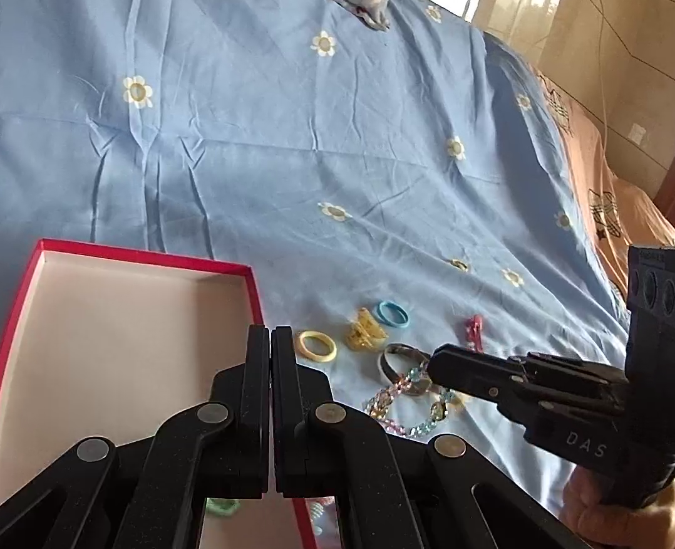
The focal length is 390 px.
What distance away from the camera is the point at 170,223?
425 mm

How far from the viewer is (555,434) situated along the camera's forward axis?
13.5 cm

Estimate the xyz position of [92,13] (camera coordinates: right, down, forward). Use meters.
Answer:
(-0.296, -0.329, 0.330)

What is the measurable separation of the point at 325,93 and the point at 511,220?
1.564 feet

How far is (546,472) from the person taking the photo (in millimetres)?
316

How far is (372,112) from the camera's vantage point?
0.637 meters

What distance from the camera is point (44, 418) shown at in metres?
0.201

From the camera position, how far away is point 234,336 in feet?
1.108

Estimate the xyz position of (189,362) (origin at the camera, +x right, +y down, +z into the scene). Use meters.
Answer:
(-0.120, 0.075, 0.298)

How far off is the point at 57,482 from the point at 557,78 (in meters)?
1.688

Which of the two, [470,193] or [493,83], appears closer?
[470,193]

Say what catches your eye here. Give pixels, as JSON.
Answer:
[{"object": "pastel glass-bead bracelet", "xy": [401, 413]}]

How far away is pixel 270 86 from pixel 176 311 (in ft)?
1.273

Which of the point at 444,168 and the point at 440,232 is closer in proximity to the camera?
the point at 440,232

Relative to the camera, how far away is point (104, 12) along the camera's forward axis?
0.341 meters

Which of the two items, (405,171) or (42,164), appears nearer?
(42,164)

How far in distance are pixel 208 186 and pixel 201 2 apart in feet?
0.917

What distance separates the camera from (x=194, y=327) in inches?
12.85
